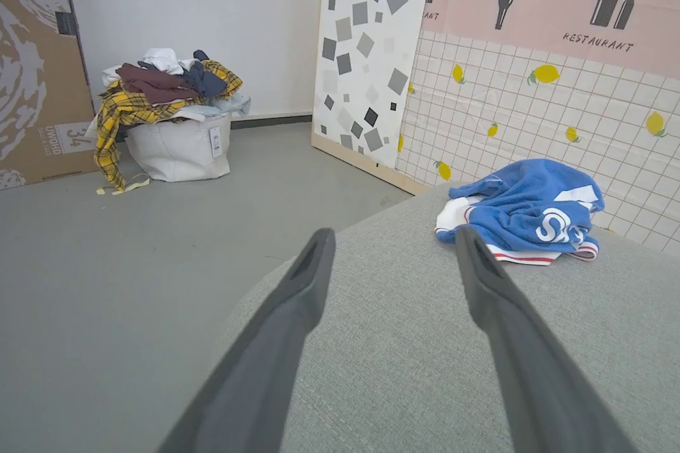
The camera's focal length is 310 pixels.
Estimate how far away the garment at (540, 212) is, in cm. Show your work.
Physical size ~ 18.1 cm
Endpoints: (448, 200), (591, 219)
Size in pixels = sqrt((591 - 448)**2 + (219 - 200)**2) = 144 px
Distance from the camera = focal length * physical size / size in pixels = 310 * 18.1 / 144 = 39.0 cm
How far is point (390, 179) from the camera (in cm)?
138.6
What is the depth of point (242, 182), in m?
1.25
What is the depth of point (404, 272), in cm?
33.1
